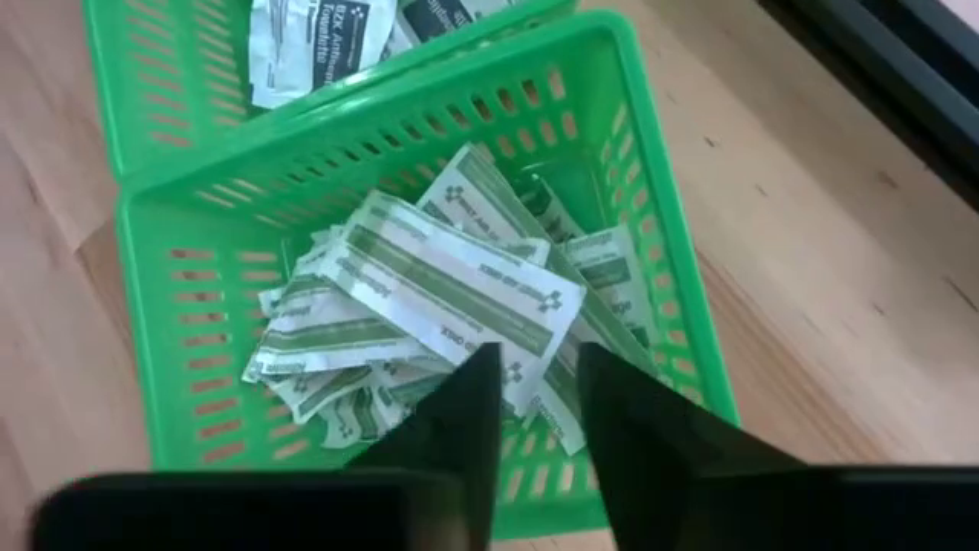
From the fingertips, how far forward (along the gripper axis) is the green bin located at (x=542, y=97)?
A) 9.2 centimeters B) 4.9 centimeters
B)
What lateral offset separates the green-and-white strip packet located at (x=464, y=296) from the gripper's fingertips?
Left: 1.9 centimeters
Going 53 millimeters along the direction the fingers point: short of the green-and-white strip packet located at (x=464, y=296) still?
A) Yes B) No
B)
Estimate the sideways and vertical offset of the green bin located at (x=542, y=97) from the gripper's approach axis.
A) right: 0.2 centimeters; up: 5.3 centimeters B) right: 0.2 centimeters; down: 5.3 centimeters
A)
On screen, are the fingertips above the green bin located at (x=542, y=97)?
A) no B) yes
A)
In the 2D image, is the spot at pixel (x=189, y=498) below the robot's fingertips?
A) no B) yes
B)
